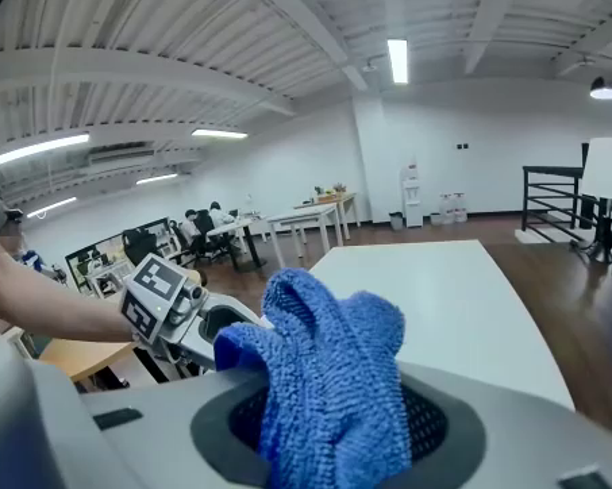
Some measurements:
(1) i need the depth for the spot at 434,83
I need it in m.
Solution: Approximately 2.657 m
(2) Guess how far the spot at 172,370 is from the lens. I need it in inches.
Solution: Approximately 55.2 in
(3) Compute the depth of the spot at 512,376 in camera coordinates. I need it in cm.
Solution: Approximately 16.1 cm
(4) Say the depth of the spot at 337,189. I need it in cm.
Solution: Approximately 421.3 cm
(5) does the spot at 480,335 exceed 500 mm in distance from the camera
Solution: No
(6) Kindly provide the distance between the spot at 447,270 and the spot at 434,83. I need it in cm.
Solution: Approximately 413.8 cm
